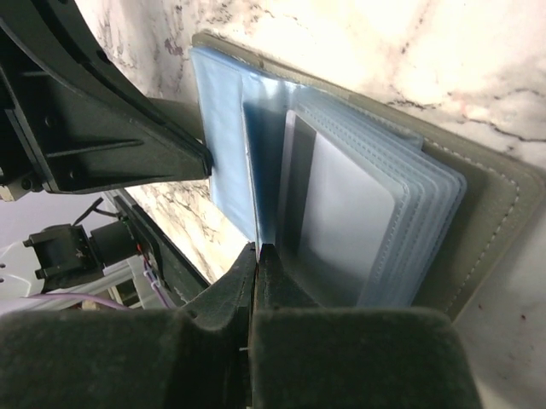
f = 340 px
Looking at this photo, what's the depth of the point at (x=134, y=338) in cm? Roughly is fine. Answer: 3
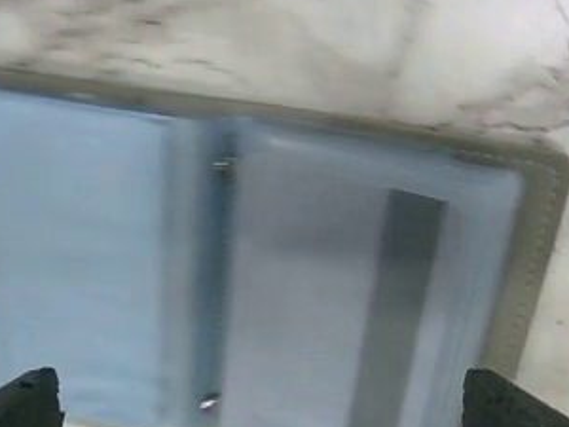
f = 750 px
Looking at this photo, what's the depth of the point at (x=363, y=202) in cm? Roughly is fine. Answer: 17
